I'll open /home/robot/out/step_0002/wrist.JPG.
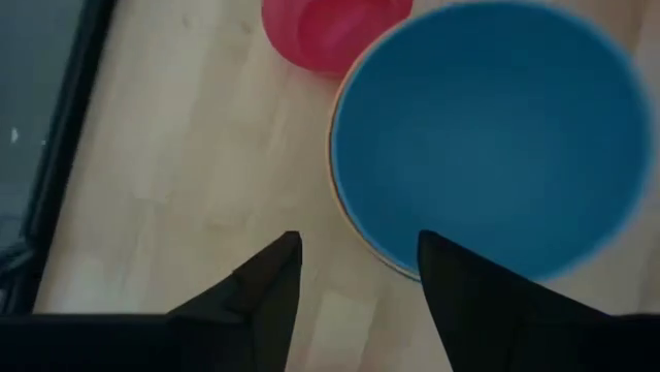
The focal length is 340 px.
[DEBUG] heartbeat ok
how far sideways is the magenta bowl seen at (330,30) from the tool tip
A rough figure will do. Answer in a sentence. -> It's 13 millimetres left.
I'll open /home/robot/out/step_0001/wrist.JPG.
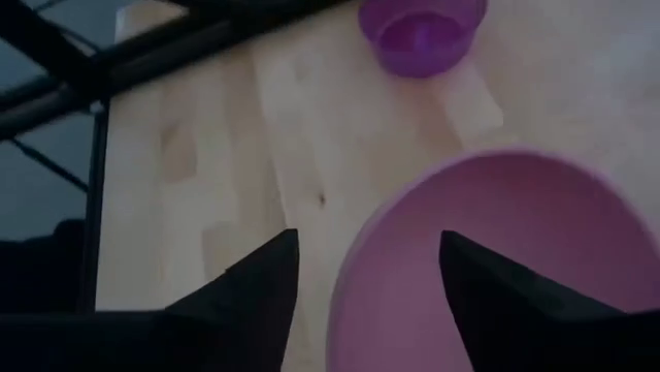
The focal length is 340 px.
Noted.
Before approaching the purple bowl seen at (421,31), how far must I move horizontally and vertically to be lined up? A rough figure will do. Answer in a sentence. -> Adjust 84 millimetres right and 87 millimetres up.
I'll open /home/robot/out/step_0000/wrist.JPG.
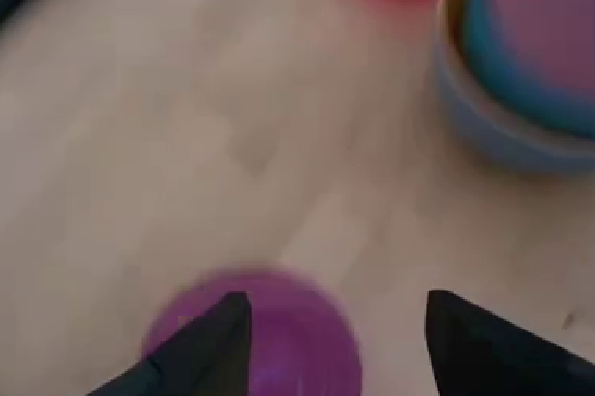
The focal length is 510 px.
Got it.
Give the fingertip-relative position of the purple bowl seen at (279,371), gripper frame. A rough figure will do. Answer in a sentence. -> That's 20 millimetres left, 133 millimetres down and 164 millimetres forward.
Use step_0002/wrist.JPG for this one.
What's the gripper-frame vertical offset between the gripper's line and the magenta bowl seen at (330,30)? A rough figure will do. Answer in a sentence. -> I'd say 86 millimetres up.
